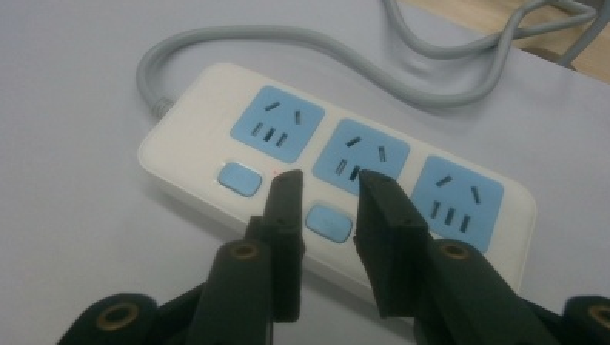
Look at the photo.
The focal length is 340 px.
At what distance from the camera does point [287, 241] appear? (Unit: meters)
Approximately 0.073 meters.
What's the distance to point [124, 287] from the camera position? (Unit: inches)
Close to 5.9 inches.
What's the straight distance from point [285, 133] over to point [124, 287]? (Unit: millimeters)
101 millimeters
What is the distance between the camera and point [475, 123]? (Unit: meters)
Around 0.194 meters.
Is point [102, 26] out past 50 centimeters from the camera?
no
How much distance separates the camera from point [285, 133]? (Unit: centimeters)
Point [285, 133] sits about 15.3 centimeters away.
